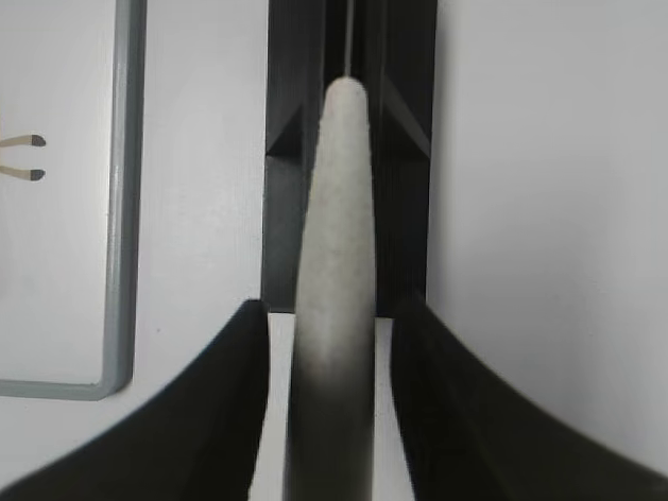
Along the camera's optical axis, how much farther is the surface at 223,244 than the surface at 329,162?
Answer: 13.9 centimetres more distance.
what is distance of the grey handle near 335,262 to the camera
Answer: About 10.7 centimetres from the camera.
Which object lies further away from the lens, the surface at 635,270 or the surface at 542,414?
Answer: The surface at 635,270 is farther.
